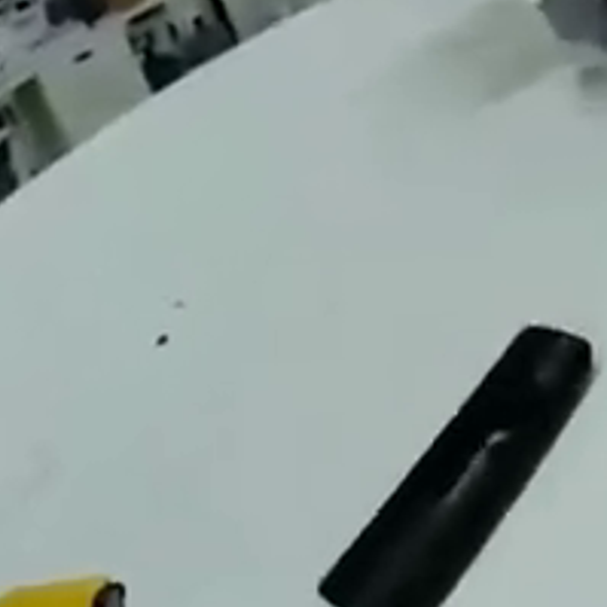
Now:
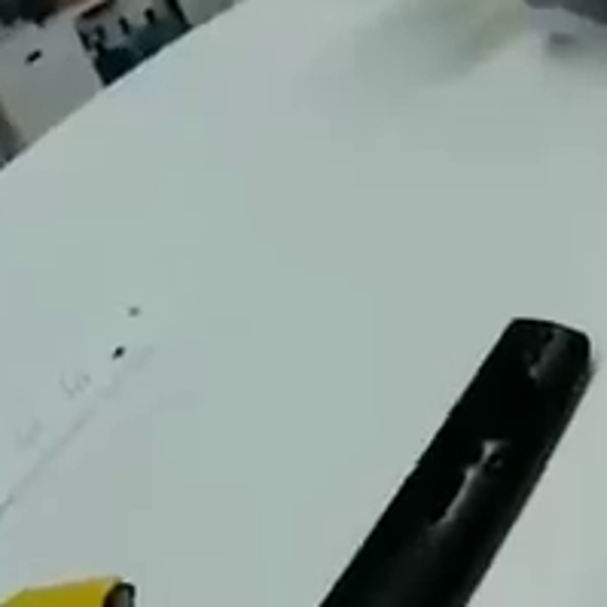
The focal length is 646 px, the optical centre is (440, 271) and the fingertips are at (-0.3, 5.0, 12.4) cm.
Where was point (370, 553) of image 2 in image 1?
[380, 524]
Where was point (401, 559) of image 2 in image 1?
[409, 530]
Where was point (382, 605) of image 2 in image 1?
[390, 569]
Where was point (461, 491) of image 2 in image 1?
[466, 473]
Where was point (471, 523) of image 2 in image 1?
[475, 500]
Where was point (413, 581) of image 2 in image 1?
[419, 548]
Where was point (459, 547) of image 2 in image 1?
[462, 521]
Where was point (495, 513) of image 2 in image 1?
[498, 493]
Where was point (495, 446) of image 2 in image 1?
[500, 436]
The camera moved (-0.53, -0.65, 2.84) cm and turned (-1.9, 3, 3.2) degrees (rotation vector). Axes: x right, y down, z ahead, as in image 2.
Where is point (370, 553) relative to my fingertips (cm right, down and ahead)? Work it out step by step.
In image 1: (380, 524)
Lens distortion: too large to triangulate
Estimated depth ≈ 20.6 cm
Right of the camera ≈ -2.4 cm
Down from the camera ≈ 9.7 cm
From the fingertips = (right, down, depth) − fingertips = (-2.4, 9.7, 20.6) − (-0.3, 5.0, 12.4) = (-2.1, 4.7, 8.2) cm
Between the fingers? no
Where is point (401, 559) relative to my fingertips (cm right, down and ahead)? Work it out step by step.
In image 1: (409, 530)
Lens distortion: too large to triangulate
Estimated depth ≈ 20.2 cm
Right of the camera ≈ -1.3 cm
Down from the camera ≈ 9.7 cm
From the fingertips = (right, down, depth) − fingertips = (-1.3, 9.7, 20.2) − (-0.3, 5.0, 12.4) = (-1.0, 4.7, 7.8) cm
Between the fingers? no
